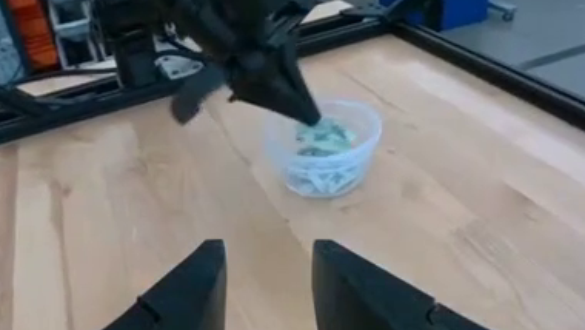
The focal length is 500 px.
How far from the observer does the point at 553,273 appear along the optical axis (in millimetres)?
376

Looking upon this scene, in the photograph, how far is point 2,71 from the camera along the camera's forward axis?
2259 mm

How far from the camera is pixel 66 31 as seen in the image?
199.7cm

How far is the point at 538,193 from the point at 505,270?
9.8 centimetres

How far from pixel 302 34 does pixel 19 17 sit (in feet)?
6.595

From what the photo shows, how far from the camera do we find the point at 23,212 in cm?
46.9

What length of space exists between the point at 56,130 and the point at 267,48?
0.349 meters

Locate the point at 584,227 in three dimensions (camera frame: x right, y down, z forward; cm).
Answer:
(22.0, 4.8, 41.3)

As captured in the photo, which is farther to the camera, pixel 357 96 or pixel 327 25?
pixel 327 25

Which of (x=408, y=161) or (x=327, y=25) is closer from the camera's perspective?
(x=408, y=161)

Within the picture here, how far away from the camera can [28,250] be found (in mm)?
422

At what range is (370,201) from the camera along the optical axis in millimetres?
451

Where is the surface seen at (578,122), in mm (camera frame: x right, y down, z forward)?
(270, -40, 519)

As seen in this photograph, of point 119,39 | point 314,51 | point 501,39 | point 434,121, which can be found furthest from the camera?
point 501,39

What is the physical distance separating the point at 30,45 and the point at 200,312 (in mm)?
2599

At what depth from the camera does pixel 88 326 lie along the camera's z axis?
13.84 inches

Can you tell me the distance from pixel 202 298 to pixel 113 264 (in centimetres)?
36.2

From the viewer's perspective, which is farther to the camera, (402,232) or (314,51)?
(314,51)

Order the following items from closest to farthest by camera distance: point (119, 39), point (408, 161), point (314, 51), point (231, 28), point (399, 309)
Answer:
point (399, 309) < point (231, 28) < point (408, 161) < point (119, 39) < point (314, 51)

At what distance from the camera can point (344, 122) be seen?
1.591 feet

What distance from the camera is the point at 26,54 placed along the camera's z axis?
2.255 m

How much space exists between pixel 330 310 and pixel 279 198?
1.217 ft

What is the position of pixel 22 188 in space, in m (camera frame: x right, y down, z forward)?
(-0.293, 0.026, 0.502)
